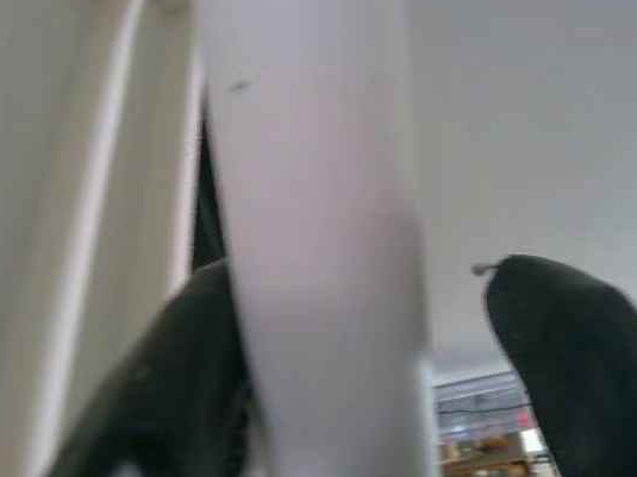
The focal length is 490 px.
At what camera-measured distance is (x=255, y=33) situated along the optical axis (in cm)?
6.9

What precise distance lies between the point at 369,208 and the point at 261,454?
0.040 m

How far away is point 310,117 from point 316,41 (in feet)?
0.035

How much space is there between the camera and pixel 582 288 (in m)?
0.073

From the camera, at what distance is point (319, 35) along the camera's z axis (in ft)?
0.225

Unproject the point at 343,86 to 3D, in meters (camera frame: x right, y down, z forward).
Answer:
(0.004, -0.022, 0.069)

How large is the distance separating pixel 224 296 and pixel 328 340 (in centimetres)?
1.7

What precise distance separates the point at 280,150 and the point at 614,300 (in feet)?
0.175

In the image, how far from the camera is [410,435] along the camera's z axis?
75mm

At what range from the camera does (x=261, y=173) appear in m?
0.070

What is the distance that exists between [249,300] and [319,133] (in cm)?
2.6

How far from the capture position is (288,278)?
2.76 inches

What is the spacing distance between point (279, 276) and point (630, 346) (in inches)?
1.89

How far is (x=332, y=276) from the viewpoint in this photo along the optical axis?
0.228 feet

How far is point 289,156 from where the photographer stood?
0.069 m

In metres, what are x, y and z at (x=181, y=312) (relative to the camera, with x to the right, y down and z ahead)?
(-0.019, 0.011, 0.069)

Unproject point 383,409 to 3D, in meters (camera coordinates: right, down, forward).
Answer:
(0.010, 0.026, 0.073)

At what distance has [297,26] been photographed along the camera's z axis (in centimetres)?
6.8
